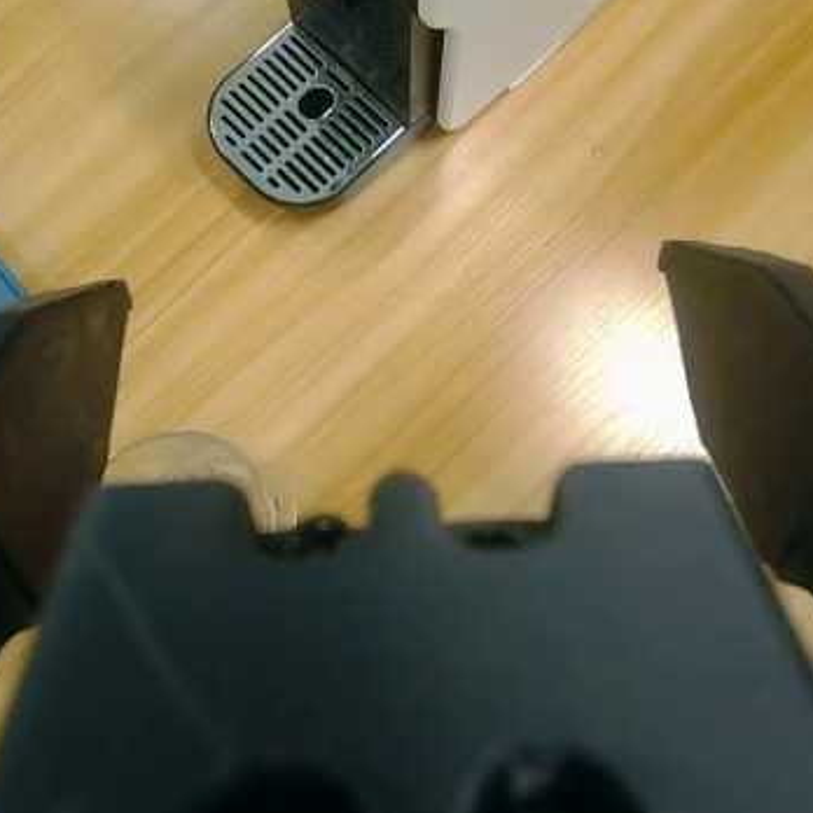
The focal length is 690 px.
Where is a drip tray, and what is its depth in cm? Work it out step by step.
Pixel: (293, 122)
Edge pixels: (240, 65), (354, 179)
Size in the image = sqrt((354 - 240)^2 + (179 - 65)^2) = 161 px
Actual size ≈ 8.3 cm
Depth = focal length * actual size / size in the image = 690 * 8.3 / 161 = 35.6 cm
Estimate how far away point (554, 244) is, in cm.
35.3
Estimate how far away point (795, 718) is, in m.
0.042
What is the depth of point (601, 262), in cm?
35.1
